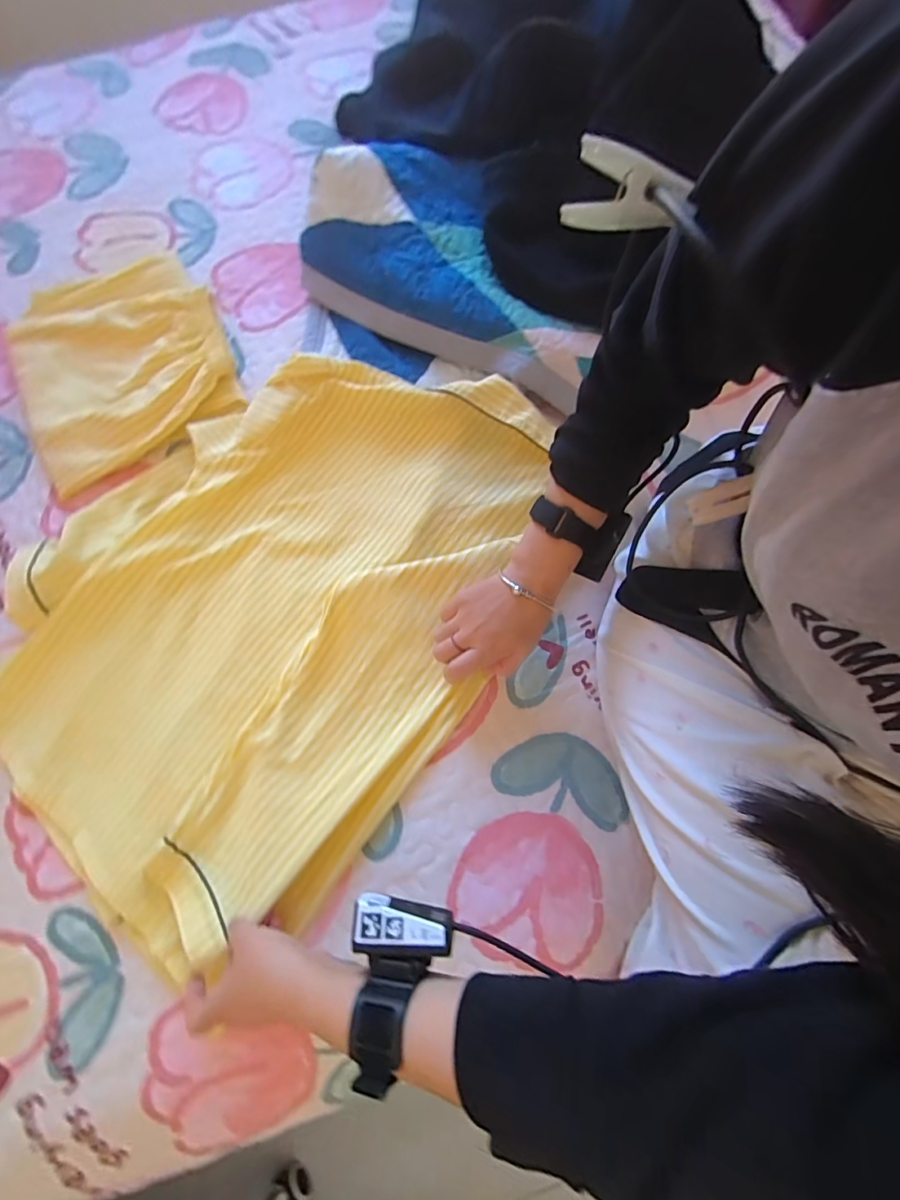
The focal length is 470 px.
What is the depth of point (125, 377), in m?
0.58
